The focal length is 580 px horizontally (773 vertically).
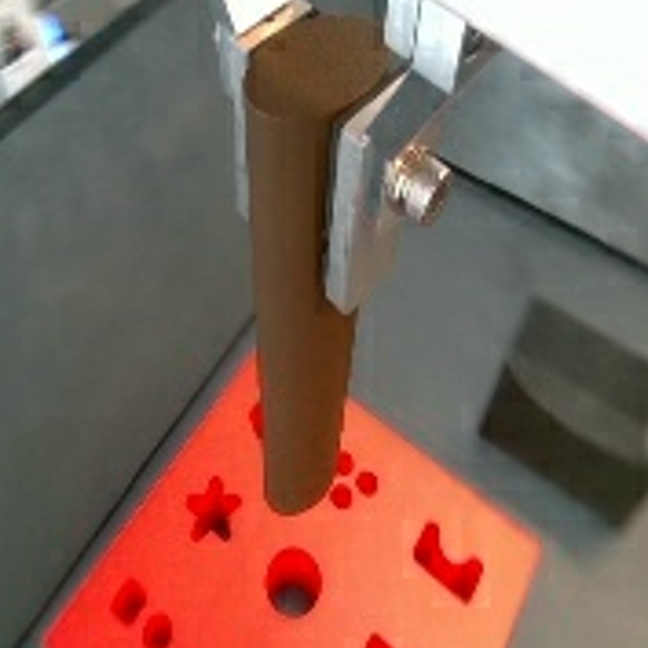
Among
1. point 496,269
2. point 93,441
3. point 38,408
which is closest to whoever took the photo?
point 38,408

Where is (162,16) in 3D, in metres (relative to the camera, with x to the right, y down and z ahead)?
(-0.139, -0.199, 0.487)

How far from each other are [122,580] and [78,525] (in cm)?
7.3

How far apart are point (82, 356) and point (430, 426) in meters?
0.283

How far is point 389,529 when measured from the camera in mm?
386

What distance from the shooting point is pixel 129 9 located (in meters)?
0.486

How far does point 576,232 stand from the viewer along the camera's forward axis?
0.616 metres

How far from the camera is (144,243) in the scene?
0.458m

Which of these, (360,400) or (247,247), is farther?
(247,247)

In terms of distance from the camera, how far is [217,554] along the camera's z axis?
0.369 m

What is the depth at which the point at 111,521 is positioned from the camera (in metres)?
0.424

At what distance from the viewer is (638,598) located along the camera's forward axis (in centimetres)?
42.6

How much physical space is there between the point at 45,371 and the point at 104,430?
0.181 feet

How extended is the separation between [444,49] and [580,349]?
1.500 ft

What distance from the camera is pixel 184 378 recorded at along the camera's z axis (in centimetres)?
47.4

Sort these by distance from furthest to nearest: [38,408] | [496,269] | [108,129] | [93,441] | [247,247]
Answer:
[496,269] > [247,247] > [108,129] > [93,441] > [38,408]

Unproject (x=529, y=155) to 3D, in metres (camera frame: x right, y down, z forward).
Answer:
(0.214, -0.132, 0.624)

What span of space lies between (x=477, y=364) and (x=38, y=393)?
36.5 centimetres

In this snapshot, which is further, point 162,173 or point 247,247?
point 247,247

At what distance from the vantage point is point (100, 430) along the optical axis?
0.422 metres

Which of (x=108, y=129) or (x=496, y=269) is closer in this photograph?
(x=108, y=129)

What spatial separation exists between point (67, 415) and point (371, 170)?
1.188ft

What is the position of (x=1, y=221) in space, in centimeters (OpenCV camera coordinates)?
(-22.7, -5.5, 38.6)
